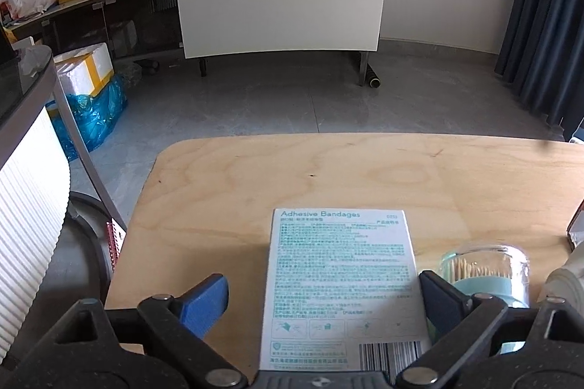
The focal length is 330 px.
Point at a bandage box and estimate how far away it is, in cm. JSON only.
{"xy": [342, 290], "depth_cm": 14.0}
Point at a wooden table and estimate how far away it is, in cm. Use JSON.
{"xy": [235, 183], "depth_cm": 22.8}
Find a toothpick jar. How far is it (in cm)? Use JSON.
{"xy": [487, 270], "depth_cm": 13.3}
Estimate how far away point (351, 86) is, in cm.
114.2
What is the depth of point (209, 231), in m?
0.197
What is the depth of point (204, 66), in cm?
114.3
